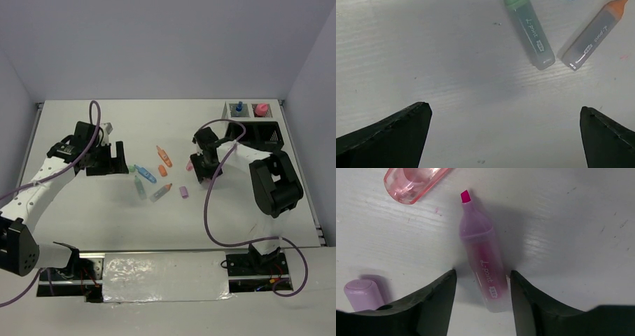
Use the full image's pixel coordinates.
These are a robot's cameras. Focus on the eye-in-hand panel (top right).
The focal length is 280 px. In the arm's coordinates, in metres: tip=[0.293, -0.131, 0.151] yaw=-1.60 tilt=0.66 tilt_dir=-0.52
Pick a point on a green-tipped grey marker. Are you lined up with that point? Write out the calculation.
Green-tipped grey marker: pixel (527, 24)
Going straight down, the gripper lands at: (460, 55)
Gap right in the picture ≈ 0.065 m
Gap up in the picture ≈ 0.030 m
Picture right, in the arm's axes = (cos(yaw), sin(yaw)) = (cos(-1.60), sin(-1.60)) = (-0.029, -1.000)
Picture up, in the arm's axes = (-sin(yaw), cos(yaw)) = (1.000, -0.029)
Move = gap right · picture right + gap up · picture up = 0.065 · (-0.029, -1.000) + 0.030 · (1.000, -0.029) = (0.028, -0.066) m
New position = tip + move = (0.293, -0.131) + (0.028, -0.066) = (0.321, -0.197) m
Length of the move = √(0.028² + (-0.066)²) = 0.072 m
Lined up (within 0.02 m)? 0.072 ≥ 0.02, so no
